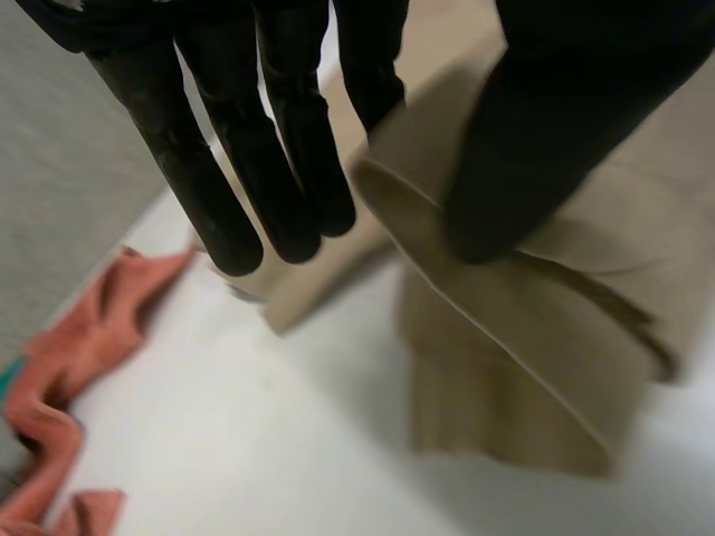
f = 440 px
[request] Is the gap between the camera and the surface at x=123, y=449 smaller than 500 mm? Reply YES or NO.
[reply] YES
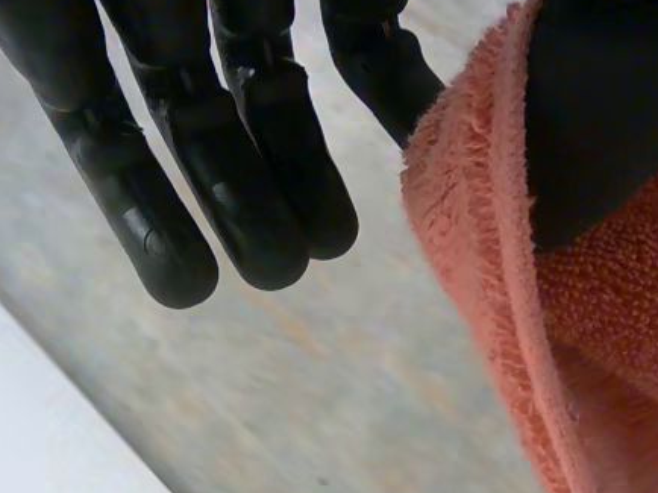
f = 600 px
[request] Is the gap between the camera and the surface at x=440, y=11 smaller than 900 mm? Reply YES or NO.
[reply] YES
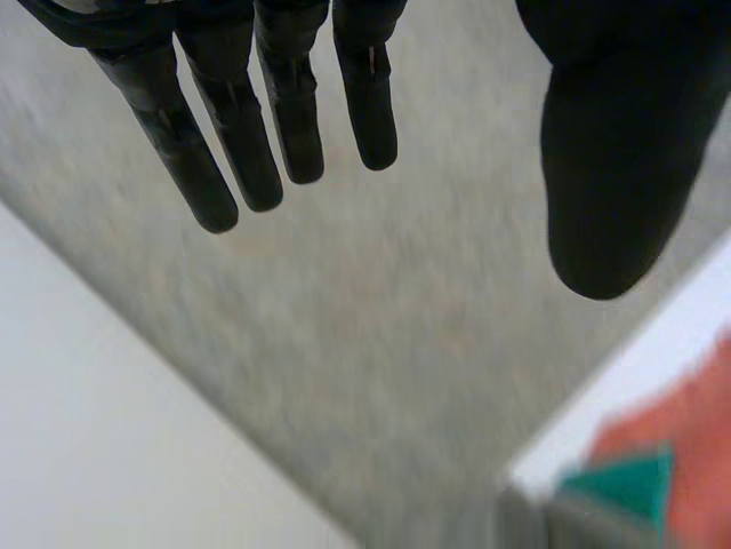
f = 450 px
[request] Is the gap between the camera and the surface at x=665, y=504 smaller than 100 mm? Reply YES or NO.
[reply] NO
